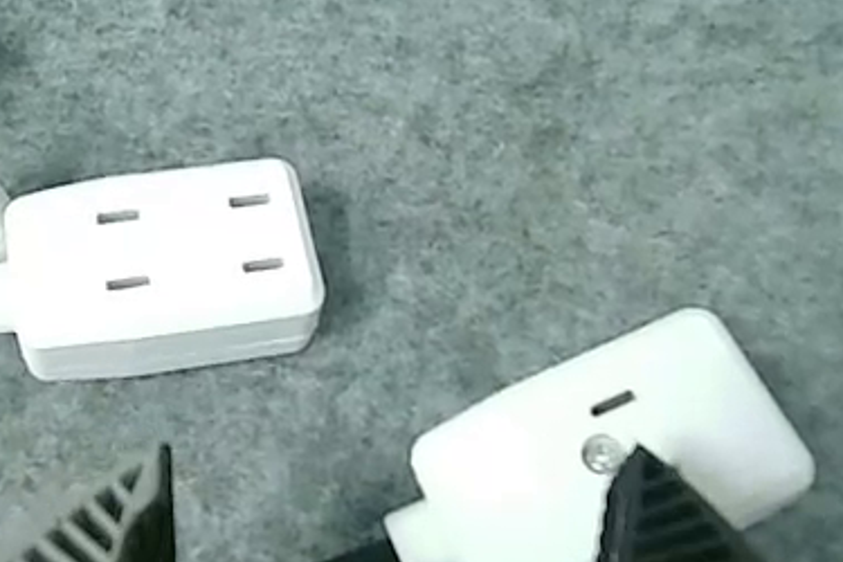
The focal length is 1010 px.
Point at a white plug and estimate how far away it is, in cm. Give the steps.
Position in the image: (178, 268)
Endpoints: (133, 176), (155, 371)
Size in pixels = √((155 - 133)² + (371 - 176)²) = 196 px
True size ≈ 3.4 cm
Depth = focal length × true size / size in pixels = 1010 × 3.4 / 196 = 17.5 cm
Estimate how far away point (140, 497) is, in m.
0.112
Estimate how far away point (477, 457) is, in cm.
15.0
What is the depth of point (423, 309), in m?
0.183
